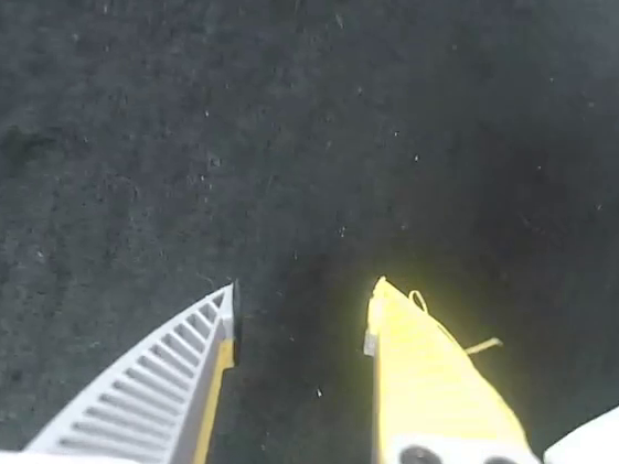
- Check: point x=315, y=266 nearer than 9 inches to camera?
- Yes
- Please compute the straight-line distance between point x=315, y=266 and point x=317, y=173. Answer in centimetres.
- 3.0 centimetres
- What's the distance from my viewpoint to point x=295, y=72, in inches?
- 6.4 inches
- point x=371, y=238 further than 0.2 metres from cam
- No
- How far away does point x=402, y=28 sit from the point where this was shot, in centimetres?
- 16.9 centimetres
